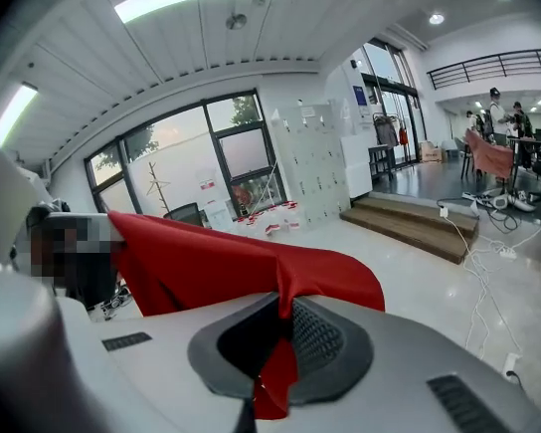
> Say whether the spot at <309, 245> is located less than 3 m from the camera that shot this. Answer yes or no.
yes
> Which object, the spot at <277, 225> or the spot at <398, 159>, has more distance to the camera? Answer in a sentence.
Between the spot at <277, 225> and the spot at <398, 159>, the more distant from the lens is the spot at <398, 159>.
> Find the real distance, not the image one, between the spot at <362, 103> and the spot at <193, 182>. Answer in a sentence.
The straight-line distance between the spot at <362, 103> and the spot at <193, 182> is 3.70 m.
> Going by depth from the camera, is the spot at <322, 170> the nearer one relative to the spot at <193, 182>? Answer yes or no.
yes
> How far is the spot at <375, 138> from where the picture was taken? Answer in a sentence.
The spot at <375, 138> appears at a camera distance of 2.66 m.
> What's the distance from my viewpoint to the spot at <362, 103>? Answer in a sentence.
The spot at <362, 103> is at a depth of 2.40 m.
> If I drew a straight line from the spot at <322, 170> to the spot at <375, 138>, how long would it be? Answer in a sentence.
The spot at <322, 170> and the spot at <375, 138> sit about 1.97 m from each other.
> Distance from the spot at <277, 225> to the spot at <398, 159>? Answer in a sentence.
The spot at <398, 159> and the spot at <277, 225> sit about 4.05 m from each other.
